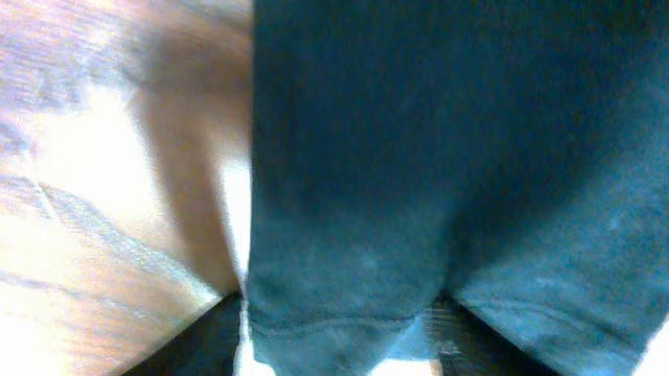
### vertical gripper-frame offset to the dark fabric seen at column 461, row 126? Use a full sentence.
In the end effector's frame, the dark fabric seen at column 461, row 126's up/down displacement from the approach line is 2.1 inches up.

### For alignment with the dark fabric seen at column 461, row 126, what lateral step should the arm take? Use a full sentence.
For the fingers to line up with the dark fabric seen at column 461, row 126, the hand should shift 1.1 inches right.

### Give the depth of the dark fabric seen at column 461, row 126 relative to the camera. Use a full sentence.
The range from the camera to the dark fabric seen at column 461, row 126 is 2.9 inches.

